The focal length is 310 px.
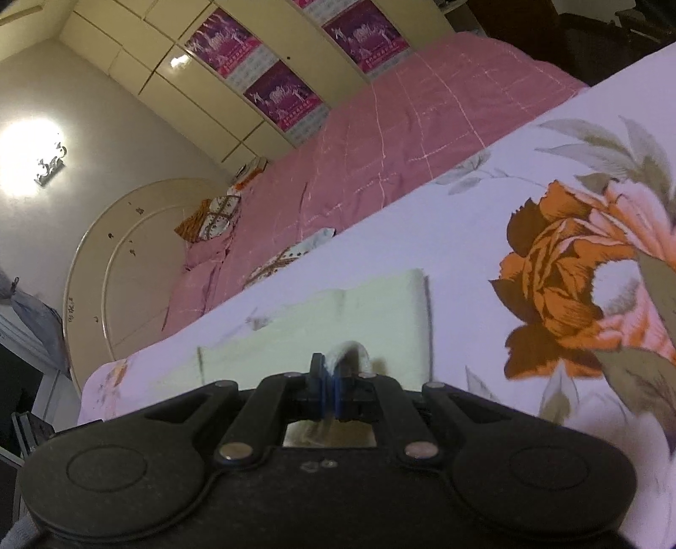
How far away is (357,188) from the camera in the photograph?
85.4 centimetres

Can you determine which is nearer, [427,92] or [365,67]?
[427,92]

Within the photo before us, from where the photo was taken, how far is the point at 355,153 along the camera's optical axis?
0.994 meters

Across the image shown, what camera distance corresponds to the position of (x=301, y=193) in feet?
3.935

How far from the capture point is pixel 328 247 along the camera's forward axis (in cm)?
27.7

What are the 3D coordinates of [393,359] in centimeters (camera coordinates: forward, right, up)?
(15.2, 3.0, -3.5)

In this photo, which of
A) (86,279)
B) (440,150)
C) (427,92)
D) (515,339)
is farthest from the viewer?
(86,279)

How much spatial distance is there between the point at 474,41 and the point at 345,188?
0.977m

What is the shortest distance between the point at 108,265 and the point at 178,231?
0.506 meters

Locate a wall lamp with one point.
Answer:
[32,158]

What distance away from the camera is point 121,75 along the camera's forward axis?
1.533m

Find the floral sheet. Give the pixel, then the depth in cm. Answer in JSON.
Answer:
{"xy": [571, 270], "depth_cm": 11.6}

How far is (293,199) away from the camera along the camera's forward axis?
122.7cm

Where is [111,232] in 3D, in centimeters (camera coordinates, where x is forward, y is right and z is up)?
(131.8, -114.5, 29.4)

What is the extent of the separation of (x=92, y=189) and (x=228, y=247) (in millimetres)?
916

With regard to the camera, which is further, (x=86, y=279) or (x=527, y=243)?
(x=86, y=279)

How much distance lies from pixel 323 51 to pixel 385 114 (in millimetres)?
1094

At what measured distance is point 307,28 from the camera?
148.5 cm

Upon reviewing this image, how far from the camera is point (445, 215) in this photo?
0.645 feet
